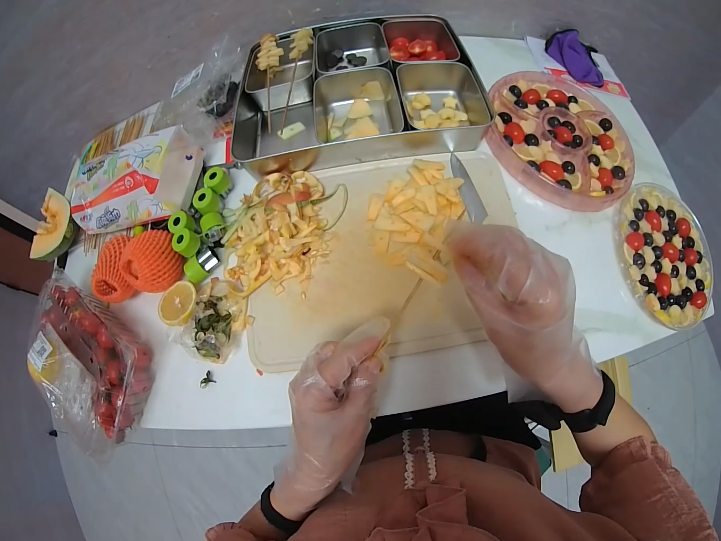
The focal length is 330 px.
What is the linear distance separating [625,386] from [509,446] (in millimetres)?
442

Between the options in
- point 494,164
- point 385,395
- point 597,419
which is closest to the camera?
point 597,419

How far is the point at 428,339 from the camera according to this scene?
1.112 ft

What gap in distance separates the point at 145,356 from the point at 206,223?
0.191m

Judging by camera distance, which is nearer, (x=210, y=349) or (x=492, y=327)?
(x=492, y=327)

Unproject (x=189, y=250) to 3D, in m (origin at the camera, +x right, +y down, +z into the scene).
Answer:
(-0.215, -0.027, 0.372)

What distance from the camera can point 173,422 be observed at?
347 millimetres

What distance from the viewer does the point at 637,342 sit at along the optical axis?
0.306m

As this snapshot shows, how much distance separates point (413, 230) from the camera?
366mm

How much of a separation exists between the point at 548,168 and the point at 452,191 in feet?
0.511

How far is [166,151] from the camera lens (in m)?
0.350

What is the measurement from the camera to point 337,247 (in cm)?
37.9

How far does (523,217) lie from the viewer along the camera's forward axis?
370 millimetres

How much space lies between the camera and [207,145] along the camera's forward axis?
0.458 metres

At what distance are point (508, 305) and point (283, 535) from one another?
0.958ft

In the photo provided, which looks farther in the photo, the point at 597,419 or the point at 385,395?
the point at 385,395

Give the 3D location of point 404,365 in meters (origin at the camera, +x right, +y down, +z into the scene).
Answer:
(0.046, 0.101, 0.338)

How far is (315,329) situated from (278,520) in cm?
21.2

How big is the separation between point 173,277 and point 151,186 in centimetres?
11.7

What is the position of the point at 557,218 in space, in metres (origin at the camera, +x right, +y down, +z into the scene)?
(0.253, -0.072, 0.368)

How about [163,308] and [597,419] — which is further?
[163,308]

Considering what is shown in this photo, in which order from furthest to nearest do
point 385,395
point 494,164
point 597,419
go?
point 494,164, point 385,395, point 597,419

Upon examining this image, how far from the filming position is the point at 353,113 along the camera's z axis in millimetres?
434
